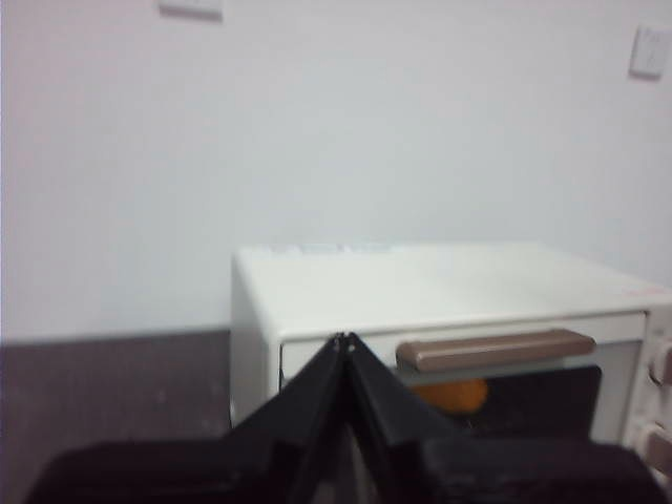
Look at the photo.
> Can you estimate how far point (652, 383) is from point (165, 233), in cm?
I'd say 63.5 cm.
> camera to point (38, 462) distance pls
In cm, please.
Depth: 45.5 cm.
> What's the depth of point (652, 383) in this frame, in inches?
Close to 15.6 in.
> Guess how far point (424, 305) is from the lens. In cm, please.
That's 33.7 cm.
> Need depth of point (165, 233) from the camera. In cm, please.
72.5 cm or so.
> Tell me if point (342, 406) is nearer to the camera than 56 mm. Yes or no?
No
